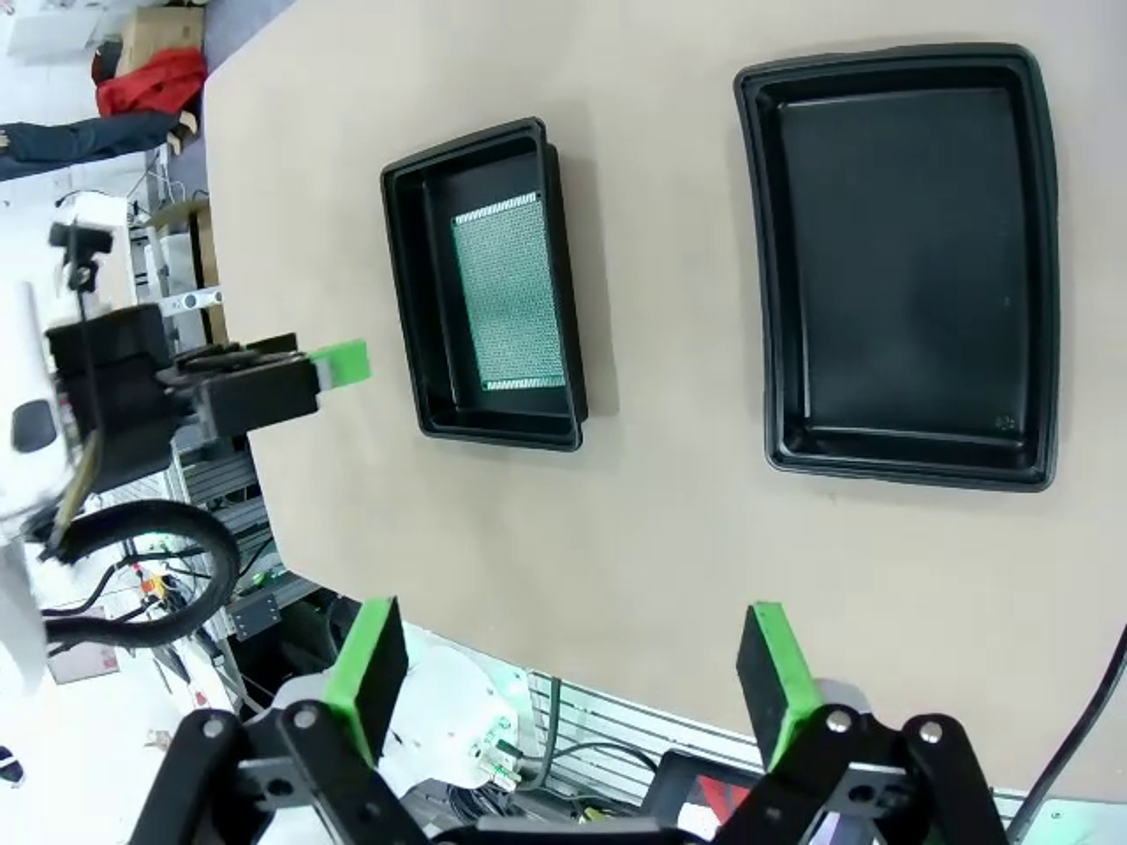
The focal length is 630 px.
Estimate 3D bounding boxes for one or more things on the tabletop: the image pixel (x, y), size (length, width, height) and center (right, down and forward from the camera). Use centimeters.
1. black plastic tray: [906, 201]; [19.0, 13.8, 2.9]; [15.4, -7.1, 24.4] cm
2. black plastic tray: [478, 235]; [19.0, 13.9, 3.1]; [-4.8, -8.2, 38.7] cm

